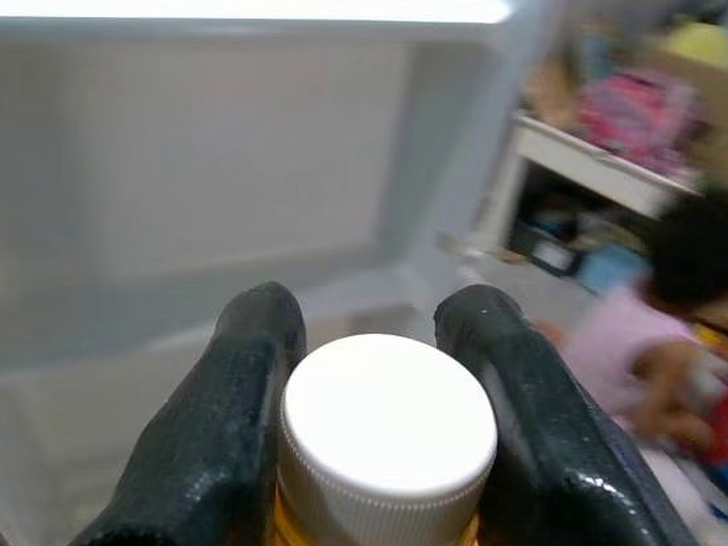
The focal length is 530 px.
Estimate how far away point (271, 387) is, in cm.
7.0
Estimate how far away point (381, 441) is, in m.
0.065
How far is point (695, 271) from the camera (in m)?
0.917
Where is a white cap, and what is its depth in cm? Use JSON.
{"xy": [388, 445], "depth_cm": 6.5}
